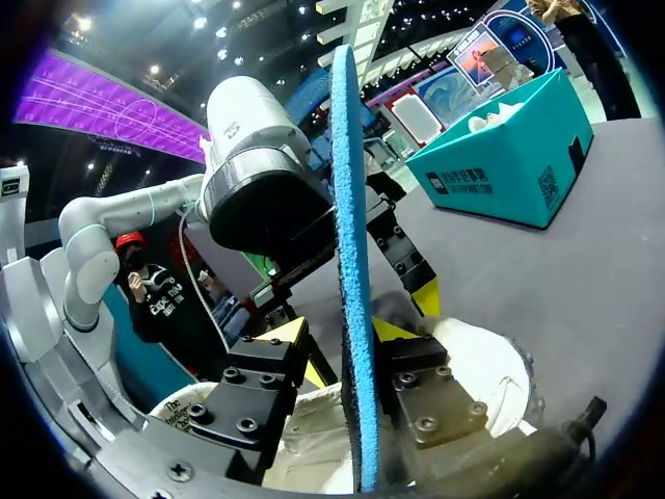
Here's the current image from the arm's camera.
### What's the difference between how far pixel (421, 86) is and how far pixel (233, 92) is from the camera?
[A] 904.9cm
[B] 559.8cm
B

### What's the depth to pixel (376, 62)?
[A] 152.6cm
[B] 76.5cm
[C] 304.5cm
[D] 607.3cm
D

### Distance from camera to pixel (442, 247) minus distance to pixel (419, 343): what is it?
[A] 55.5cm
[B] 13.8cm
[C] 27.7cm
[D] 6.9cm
C

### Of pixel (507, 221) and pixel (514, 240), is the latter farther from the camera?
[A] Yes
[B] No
B

